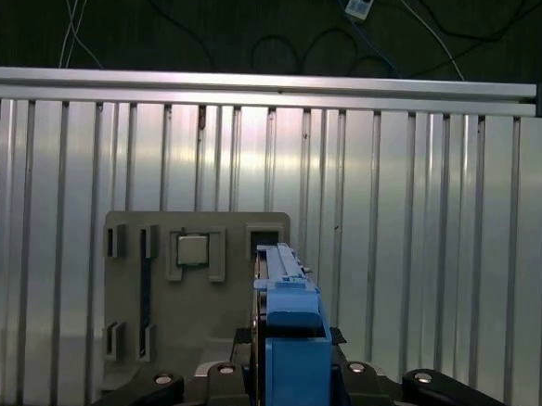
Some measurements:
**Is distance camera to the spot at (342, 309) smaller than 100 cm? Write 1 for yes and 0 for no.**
1

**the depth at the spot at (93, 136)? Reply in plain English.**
41.6 cm from the camera.

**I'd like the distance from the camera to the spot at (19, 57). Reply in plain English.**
Looks like 126.0 cm.

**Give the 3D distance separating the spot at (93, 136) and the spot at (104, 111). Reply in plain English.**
They're about 3.2 cm apart.

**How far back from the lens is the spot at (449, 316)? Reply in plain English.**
Roughly 42.0 cm.

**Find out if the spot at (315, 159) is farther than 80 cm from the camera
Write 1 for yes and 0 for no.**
0

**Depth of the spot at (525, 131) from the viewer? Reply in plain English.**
Depth: 42.2 cm.

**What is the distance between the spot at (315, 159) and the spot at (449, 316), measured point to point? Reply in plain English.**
Straight line: 23.5 cm.

